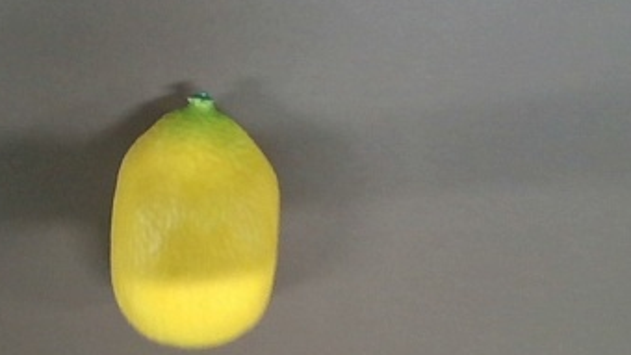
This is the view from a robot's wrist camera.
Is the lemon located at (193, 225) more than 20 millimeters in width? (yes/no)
Yes.
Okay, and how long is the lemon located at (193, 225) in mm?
93 millimeters.
